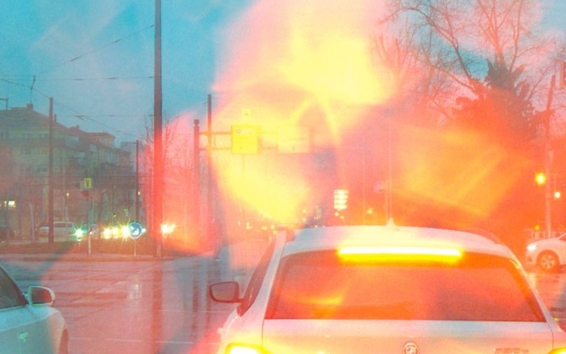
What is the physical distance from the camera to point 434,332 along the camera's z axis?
481cm

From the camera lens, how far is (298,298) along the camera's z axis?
4857mm

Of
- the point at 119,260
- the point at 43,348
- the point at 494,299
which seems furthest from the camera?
the point at 119,260

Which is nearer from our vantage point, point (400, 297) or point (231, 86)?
point (400, 297)

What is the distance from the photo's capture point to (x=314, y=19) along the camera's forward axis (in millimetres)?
68946

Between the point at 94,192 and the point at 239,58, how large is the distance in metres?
22.4

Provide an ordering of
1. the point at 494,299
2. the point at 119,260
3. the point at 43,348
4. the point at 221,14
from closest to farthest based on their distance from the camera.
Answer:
1. the point at 494,299
2. the point at 43,348
3. the point at 119,260
4. the point at 221,14

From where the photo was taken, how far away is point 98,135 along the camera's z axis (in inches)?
1761

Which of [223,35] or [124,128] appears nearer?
[124,128]

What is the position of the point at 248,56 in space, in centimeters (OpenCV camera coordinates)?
(-210, -705, 6922)

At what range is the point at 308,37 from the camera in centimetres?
6910

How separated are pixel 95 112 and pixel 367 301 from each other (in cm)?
4052

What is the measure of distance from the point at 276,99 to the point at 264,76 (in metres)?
1.55

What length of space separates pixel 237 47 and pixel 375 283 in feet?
213

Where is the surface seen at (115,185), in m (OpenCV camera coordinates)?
(-7.25, 0.35, 49.13)

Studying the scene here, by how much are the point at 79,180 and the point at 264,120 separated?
73.2 ft

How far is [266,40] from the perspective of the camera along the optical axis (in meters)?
69.2

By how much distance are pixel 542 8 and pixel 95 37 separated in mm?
30004

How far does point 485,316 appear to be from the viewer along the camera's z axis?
15.8 feet

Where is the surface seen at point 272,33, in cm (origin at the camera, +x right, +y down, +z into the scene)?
(-63, -835, 6905)

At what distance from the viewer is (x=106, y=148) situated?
49.1 metres

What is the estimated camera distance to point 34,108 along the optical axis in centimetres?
4859

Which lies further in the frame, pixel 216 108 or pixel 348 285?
pixel 216 108
